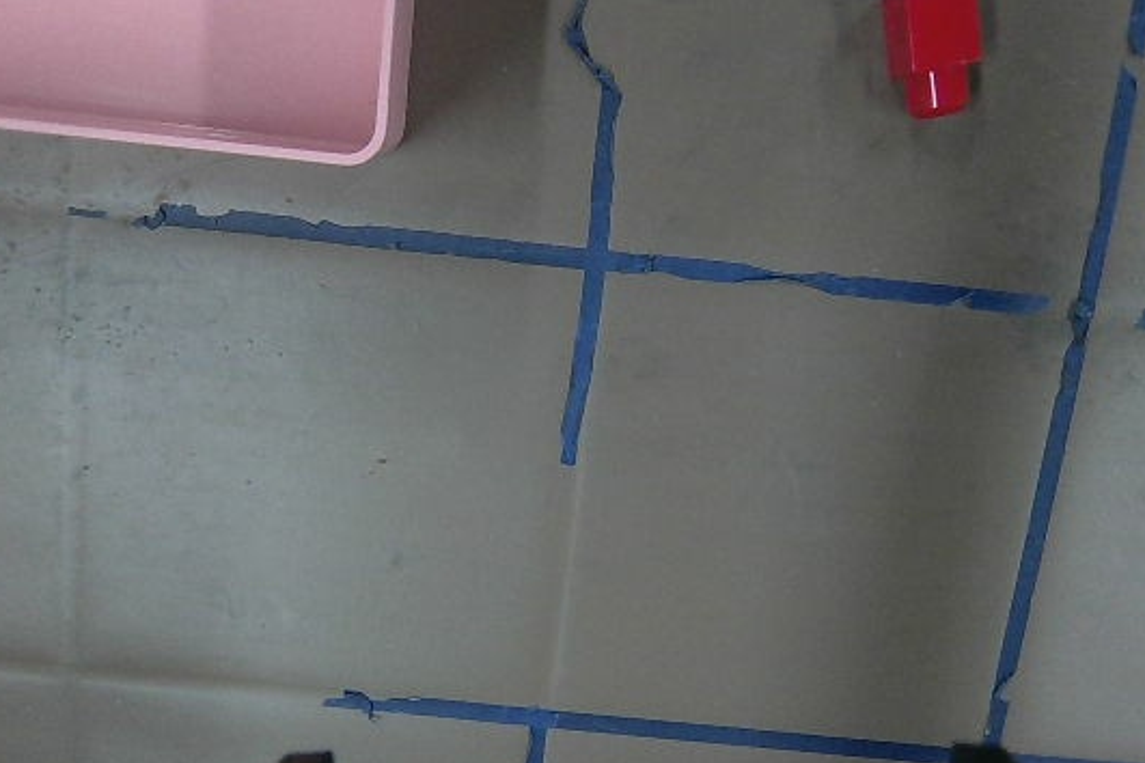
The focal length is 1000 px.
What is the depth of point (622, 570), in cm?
50.8
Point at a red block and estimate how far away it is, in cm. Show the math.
Position in the image: (930, 16)
Endpoints: (889, 51), (979, 41)
Size in pixels = sqrt((979 - 889)**2 + (51 - 41)**2) = 91 px
True size ~ 3.7 cm
Depth = focal length * true size / size in pixels = 1000 * 3.7 / 91 = 40.7 cm
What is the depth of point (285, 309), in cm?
48.1
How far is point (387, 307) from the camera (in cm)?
48.1
